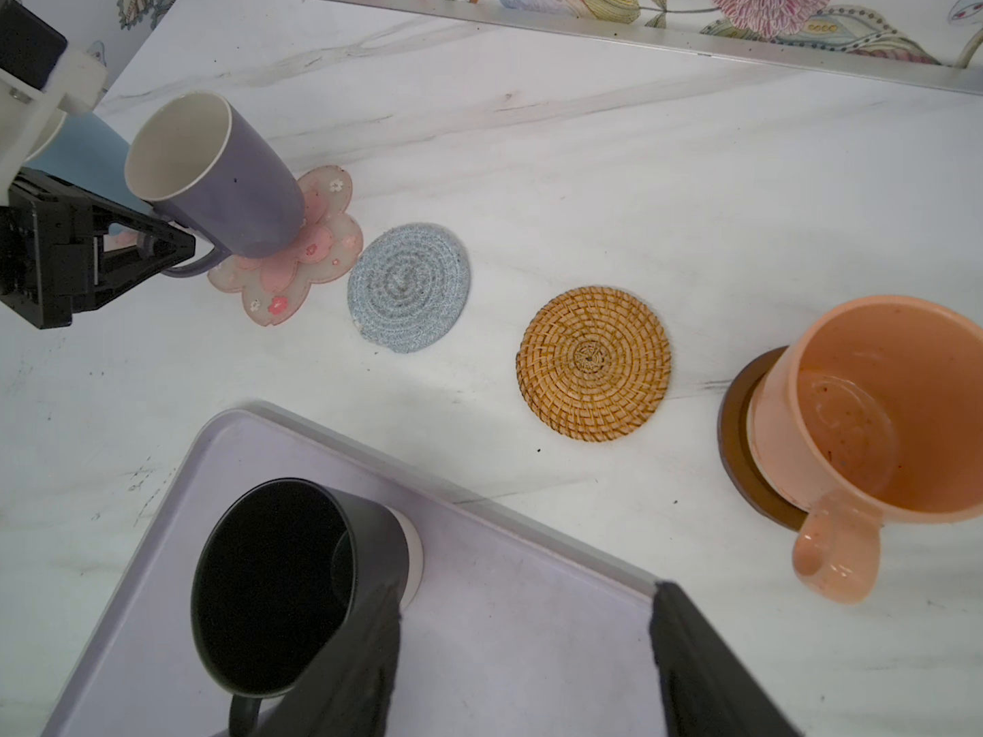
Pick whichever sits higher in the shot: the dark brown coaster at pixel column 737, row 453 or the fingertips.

the dark brown coaster at pixel column 737, row 453

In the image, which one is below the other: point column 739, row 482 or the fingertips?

the fingertips

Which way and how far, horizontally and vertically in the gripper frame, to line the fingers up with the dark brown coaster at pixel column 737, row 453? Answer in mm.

130 mm right, 87 mm down

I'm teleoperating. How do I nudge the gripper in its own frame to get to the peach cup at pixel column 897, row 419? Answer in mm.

207 mm right, 55 mm down, 153 mm forward

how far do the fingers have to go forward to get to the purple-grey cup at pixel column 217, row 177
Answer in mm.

roughly 263 mm

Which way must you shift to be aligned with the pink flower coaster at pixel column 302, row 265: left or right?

left

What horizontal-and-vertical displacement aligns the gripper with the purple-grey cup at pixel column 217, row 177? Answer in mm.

210 mm left, 51 mm up

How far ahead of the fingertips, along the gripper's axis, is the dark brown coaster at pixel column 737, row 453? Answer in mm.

roughly 166 mm

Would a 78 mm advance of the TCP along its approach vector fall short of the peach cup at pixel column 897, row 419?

yes

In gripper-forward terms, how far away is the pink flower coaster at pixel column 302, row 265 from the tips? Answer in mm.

roughly 335 mm

